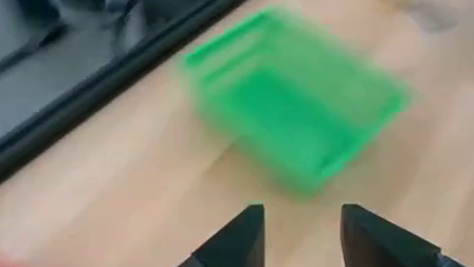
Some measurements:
The approach-axis offset between the TCP and the green basket near x=291, y=94 is 27 cm.
